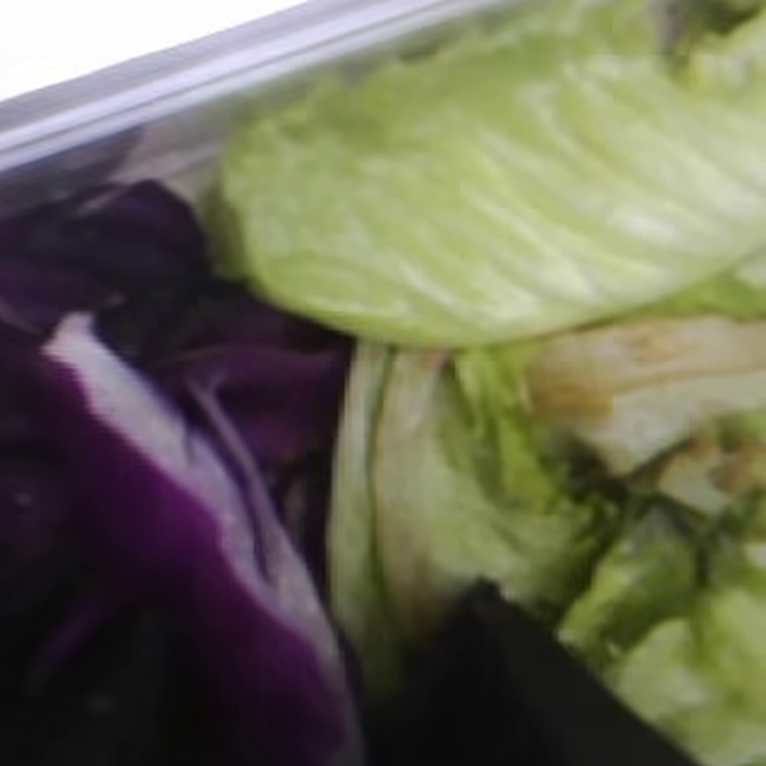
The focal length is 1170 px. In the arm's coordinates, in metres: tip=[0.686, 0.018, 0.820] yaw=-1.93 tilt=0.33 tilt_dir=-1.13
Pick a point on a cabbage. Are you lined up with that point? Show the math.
Cabbage: at (163, 525)
Spot straight below the gripper: (318, 692)
Offset right in the image ≈ -0.016 m
Offset up in the image ≈ 0.019 m
Image right, in the arm's axes = (cos(yaw), sin(yaw)) = (cos(-1.93), sin(-1.93)) = (-0.352, -0.936)
Image up, in the arm's axes = (-sin(yaw), cos(yaw)) = (0.936, -0.352)
Move = offset right × image right + offset up × image up = -0.016 × (-0.352, -0.936) + 0.019 × (0.936, -0.352) = (0.023, 0.008) m
Goal = tip + move = (0.686, 0.018) + (0.023, 0.008) = (0.709, 0.026) m
Length of the move = √(0.023² + 0.008²) = 0.024 m
Lined up (within 0.02 m)? 0.024 ≥ 0.02, so no
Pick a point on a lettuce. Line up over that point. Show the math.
Lettuce: at (570, 216)
Spot straight below the gripper: (318, 692)
Offset right in the image ≈ 0.024 m
Offset up in the image ≈ 0.049 m
Image right, in the arm's axes = (cos(yaw), sin(yaw)) = (cos(-1.93), sin(-1.93)) = (-0.352, -0.936)
Image up, in the arm's axes = (-sin(yaw), cos(yaw)) = (0.936, -0.352)
Move = offset right × image right + offset up × image up = 0.024 × (-0.352, -0.936) + 0.049 × (0.936, -0.352) = (0.037, -0.040) m
Goal = tip + move = (0.686, 0.018) + (0.037, -0.040) = (0.723, -0.022) m
Length of the move = √(0.037² + (-0.040)²) = 0.054 m
Lined up before moving (within 0.02 m)? 0.054 ≥ 0.02, so no
